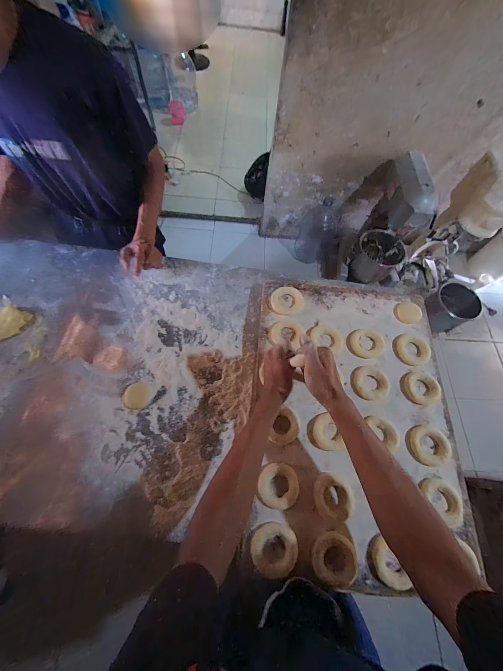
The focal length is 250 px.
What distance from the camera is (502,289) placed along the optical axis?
6.175 ft

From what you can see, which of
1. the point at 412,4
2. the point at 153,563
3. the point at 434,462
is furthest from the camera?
the point at 412,4

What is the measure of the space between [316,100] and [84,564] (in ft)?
5.99

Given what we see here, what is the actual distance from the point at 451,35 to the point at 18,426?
2054 millimetres

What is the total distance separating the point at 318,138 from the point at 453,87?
637 mm

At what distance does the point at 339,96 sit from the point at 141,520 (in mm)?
1776

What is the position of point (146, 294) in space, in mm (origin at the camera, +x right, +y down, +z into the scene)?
(-273, -107, 655)

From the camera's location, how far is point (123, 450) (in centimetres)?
51.5

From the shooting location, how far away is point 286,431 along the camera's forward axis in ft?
1.66

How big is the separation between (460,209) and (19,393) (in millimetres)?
2008

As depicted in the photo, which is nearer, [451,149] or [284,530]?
[284,530]

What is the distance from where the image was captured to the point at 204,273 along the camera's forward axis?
2.254 ft

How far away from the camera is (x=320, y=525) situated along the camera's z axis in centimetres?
44.8

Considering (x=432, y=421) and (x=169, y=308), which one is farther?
(x=169, y=308)

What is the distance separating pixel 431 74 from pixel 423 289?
1.12m

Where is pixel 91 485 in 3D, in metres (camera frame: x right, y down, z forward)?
(-0.310, 0.292, 0.489)

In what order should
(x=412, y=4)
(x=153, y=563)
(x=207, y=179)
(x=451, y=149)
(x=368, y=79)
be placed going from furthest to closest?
(x=207, y=179) > (x=451, y=149) > (x=368, y=79) > (x=412, y=4) > (x=153, y=563)

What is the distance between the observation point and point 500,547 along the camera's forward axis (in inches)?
47.25

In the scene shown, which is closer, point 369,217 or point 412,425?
point 412,425

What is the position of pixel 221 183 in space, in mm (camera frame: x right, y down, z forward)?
(-252, -1262, 2088)

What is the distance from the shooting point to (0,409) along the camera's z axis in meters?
0.53

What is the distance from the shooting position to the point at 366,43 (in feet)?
3.50

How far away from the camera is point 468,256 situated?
1978 millimetres
